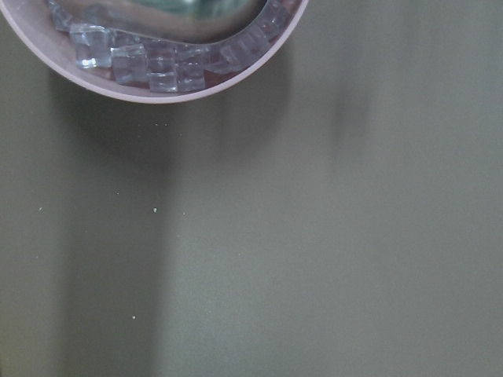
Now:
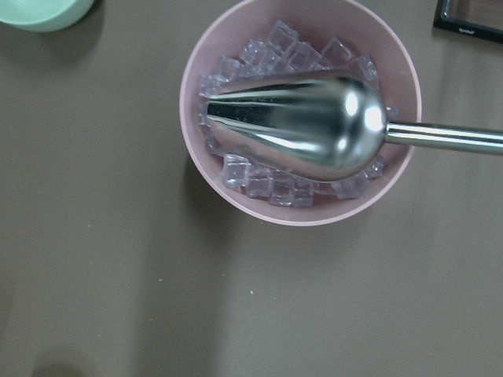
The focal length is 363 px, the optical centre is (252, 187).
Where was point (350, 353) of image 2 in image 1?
[279, 265]
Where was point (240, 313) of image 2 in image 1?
[144, 236]
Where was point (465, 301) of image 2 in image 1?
[407, 189]
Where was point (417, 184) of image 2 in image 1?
[343, 55]
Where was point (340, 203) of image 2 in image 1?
[234, 74]
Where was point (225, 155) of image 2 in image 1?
[73, 27]
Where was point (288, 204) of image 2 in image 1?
[175, 90]
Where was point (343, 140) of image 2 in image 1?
out of view
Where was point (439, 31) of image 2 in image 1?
out of view
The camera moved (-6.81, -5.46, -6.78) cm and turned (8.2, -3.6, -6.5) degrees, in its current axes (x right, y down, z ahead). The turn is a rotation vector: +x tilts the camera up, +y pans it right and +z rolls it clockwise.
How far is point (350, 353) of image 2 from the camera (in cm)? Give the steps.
In image 1: (279, 265)
Lens distortion: small
With the camera's turn undone = (279, 265) rotated by (-8.2, 3.6, 6.5) degrees = (291, 326)
Parallax in x = 291 − 350 = -59 px
Pixels from centre = 291 − 252 = 39 px
Depth = (focal length × move right − pixels from centre × move ahead) ÷ parallax = (363 × (-6.81) − 39 × (-6.78)) ÷ (-59) = (-2472.03 − (-264.42)) ÷ (-59) = -2207.61 ÷ (-59) = 37.4 cm
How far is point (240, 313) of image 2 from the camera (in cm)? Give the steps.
In image 1: (144, 236)
Lens distortion: small
With the camera's turn undone = (144, 236) rotated by (-8.2, 3.6, 6.5) degrees = (158, 277)
Parallax in x = 158 − 240 = -82 px
Pixels from centre = 158 − 252 = -94 px
Depth = (focal length × move right − pixels from centre × move ahead) ÷ parallax = (363 × (-6.81) − (-94) × (-6.78)) ÷ (-82) = (-2472.03 − 637.32) ÷ (-82) = -3109.35 ÷ (-82) = 37.9 cm
